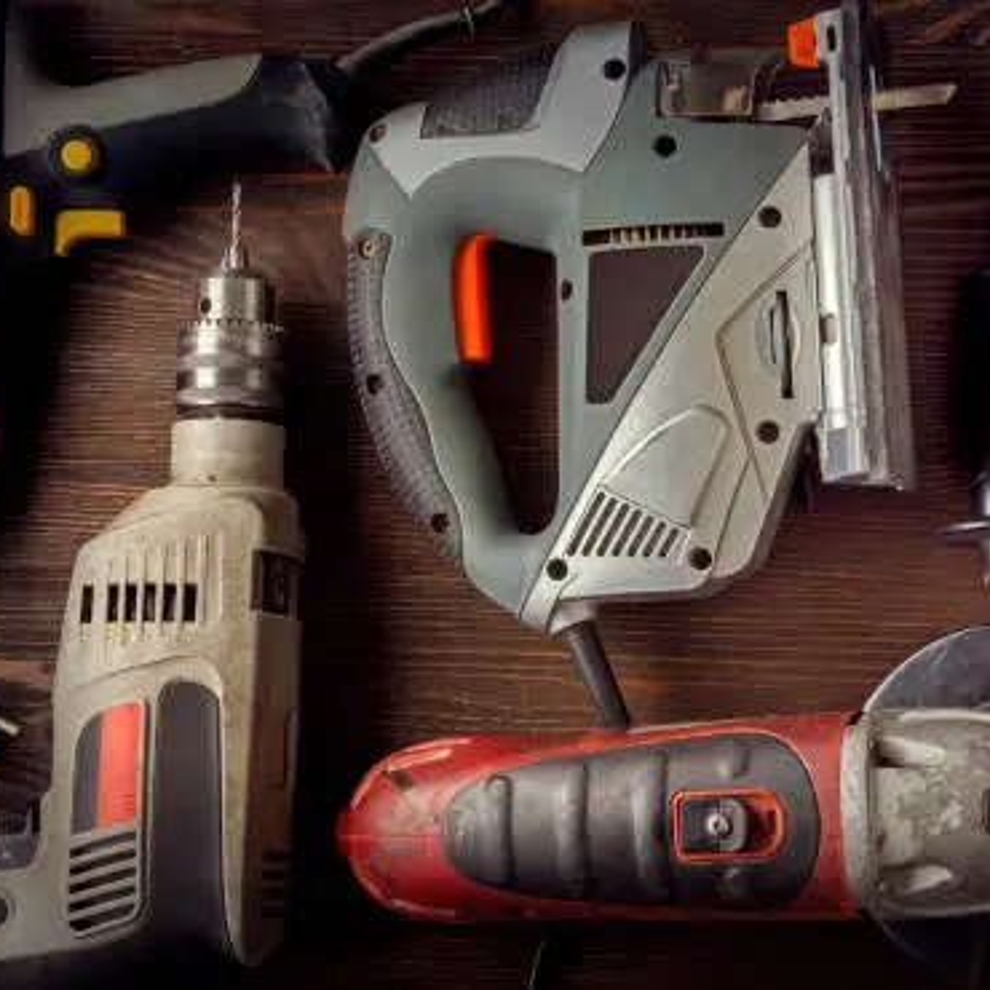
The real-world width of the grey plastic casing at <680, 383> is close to 16.9 cm.
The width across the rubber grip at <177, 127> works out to 4.4 cm.
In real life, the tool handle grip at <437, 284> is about 17.9 cm long.
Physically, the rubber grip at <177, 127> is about 12.9 cm in length.
